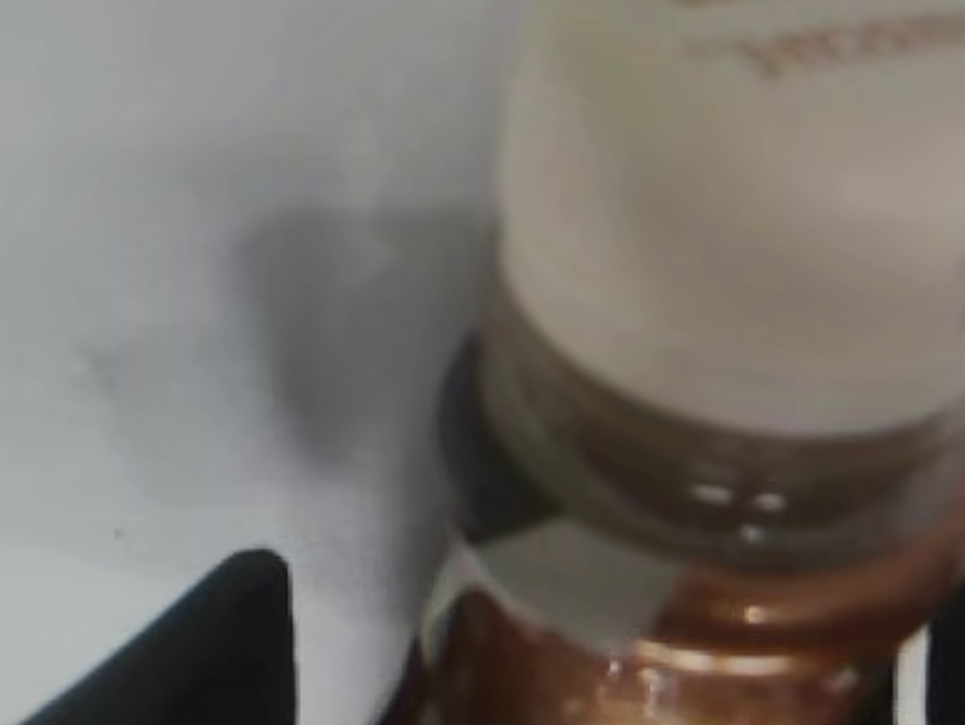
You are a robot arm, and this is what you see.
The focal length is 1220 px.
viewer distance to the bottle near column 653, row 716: 0.076 metres
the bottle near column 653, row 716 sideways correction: 0.002 metres right
